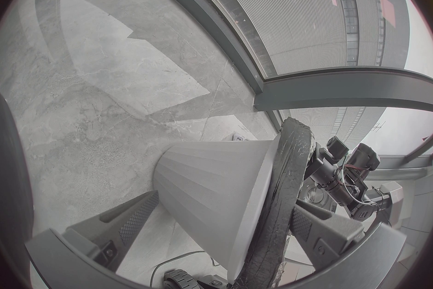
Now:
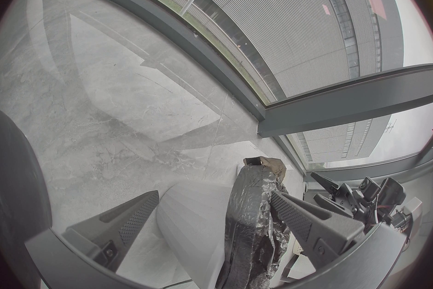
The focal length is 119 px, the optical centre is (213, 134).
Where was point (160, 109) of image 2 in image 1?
[157, 64]
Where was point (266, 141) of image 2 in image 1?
[260, 115]
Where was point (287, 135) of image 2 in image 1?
[280, 111]
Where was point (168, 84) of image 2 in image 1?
[166, 39]
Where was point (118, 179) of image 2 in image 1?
[104, 140]
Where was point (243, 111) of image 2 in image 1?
[241, 81]
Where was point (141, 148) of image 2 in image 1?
[133, 105]
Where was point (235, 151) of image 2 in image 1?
[232, 120]
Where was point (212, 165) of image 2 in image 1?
[209, 131]
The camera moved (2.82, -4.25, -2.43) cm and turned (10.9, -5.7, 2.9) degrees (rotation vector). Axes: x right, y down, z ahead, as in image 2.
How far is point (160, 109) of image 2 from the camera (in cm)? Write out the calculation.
In image 1: (157, 64)
Lens distortion: too large to triangulate
Depth by eye ≈ 30.4 cm
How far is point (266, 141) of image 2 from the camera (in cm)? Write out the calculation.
In image 1: (260, 115)
Lens distortion: small
With the camera's turn undone = (260, 115) rotated by (-10.9, 5.7, -2.9) degrees = (273, 135)
Shift in x = 273 − 266 = 7 px, too small to triangulate
Depth by eye ≈ 69.1 cm
